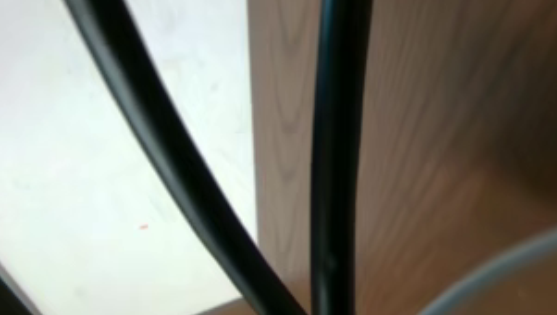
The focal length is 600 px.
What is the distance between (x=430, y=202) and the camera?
0.37m

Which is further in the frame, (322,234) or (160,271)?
(160,271)

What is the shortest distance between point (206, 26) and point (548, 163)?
0.44m

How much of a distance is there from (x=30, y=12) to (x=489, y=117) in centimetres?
41.7

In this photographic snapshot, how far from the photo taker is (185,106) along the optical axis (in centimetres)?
69.7

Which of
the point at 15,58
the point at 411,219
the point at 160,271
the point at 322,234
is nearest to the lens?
the point at 322,234

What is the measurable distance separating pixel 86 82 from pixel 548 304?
1.604 feet

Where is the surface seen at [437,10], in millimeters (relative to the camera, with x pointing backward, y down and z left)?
(-301, -73, -80)

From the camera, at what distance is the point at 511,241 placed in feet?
0.97

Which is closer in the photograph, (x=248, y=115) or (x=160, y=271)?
(x=248, y=115)

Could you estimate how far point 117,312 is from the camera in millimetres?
1000

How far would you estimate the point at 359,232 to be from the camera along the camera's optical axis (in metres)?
0.51

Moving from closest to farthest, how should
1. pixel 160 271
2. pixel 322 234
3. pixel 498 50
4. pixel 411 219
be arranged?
pixel 322 234, pixel 498 50, pixel 411 219, pixel 160 271

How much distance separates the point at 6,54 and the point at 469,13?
438 millimetres

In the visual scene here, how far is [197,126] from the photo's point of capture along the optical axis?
28.80 inches

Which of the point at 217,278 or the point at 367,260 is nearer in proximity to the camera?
the point at 367,260

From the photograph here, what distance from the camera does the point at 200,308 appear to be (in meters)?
1.11

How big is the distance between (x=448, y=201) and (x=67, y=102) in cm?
42.9

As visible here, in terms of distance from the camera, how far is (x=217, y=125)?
743 millimetres

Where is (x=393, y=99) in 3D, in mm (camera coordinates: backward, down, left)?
(-375, -36, -73)

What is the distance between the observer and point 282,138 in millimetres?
650

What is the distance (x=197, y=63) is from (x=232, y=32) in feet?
0.17

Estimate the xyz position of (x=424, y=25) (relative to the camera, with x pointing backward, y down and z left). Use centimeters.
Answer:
(-31.7, -6.9, -7.8)
